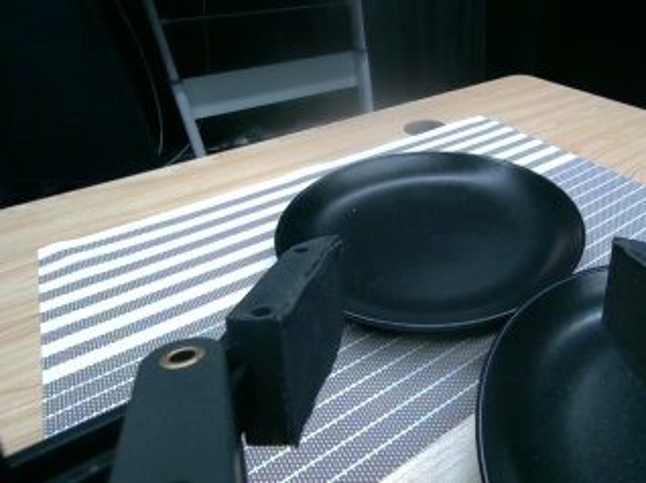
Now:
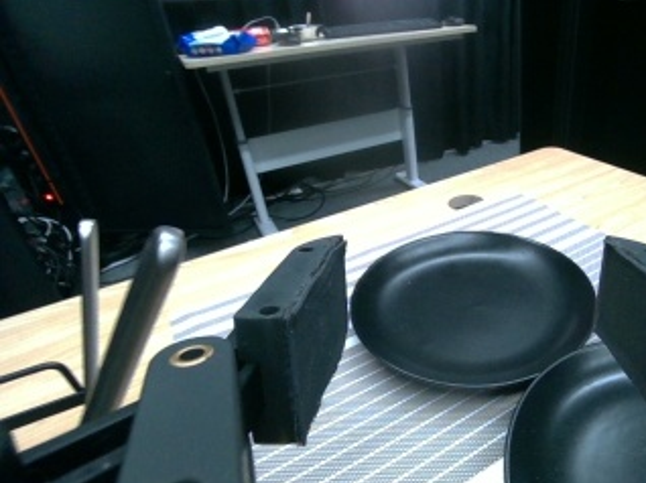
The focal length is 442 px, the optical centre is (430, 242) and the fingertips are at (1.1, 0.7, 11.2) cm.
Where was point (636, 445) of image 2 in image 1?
[638, 398]
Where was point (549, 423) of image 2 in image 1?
[533, 369]
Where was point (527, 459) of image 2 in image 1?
[505, 417]
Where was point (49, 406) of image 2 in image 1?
out of view
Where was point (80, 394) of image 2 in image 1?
out of view
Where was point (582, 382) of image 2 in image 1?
[572, 318]
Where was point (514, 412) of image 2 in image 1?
[488, 358]
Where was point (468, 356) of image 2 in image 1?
[426, 291]
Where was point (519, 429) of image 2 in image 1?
[494, 379]
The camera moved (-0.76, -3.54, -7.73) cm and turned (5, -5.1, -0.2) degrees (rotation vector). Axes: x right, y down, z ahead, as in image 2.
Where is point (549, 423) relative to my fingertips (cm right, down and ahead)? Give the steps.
In image 1: (533, 369)
Lens distortion: small
Corrected for the turn = (533, 369) rotated by (-5, 5.1, 0.2) degrees = (579, 416)
Disparity in x = 579 − 549 = 30 px
Pixels from centre = 579 − 430 = 149 px
Depth = (focal length × move right − pixels from centre × move ahead) ÷ disparity = (442 × (-0.76) − 149 × (-7.73)) ÷ 30 = (-335.92 − (-1151.77)) ÷ 30 = 815.85 ÷ 30 = 27.2 cm
Right of the camera = (x − centre x) × depth ÷ focal length = (549 − 430) × 27.2 ÷ 442 = 7.3 cm
Down from the camera = (y − centre y) × depth ÷ focal length = (423 − 242) × 27.2 ÷ 442 = 11.1 cm
Offset = (right, down, depth) − fingertips = (7.3, 11.1, 27.2) − (1.1, 0.7, 11.2) = (6.2, 10.4, 16.0) cm
Between the fingers? no
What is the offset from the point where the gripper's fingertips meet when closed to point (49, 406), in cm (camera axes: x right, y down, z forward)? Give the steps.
In image 1: out of view, so can't triangulate
Estimated depth ≈ 16.9 cm
Right of the camera ≈ -14.7 cm
Down from the camera ≈ 6.4 cm
Offset = (right, down, depth) − fingertips = (-14.7, 6.4, 16.9) − (1.1, 0.7, 11.2) = (-15.8, 5.7, 5.7) cm
Between the fingers? no
